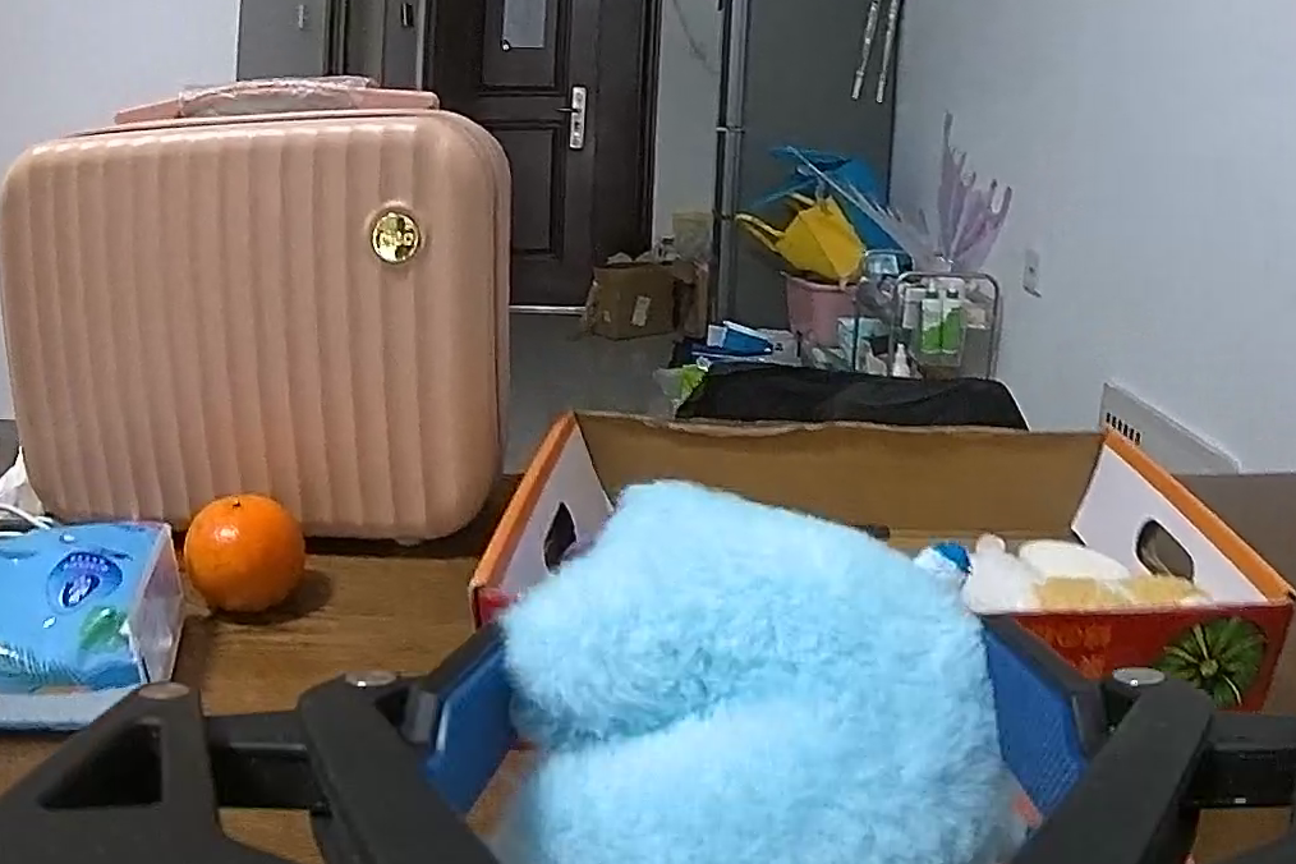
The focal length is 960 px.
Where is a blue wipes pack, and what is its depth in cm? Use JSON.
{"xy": [44, 625], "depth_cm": 29.6}
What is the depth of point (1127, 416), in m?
1.505
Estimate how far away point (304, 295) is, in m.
0.445
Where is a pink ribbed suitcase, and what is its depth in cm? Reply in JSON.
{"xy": [256, 285], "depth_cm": 43.9}
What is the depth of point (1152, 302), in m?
1.458
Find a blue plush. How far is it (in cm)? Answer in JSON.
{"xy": [753, 701], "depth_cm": 12.4}
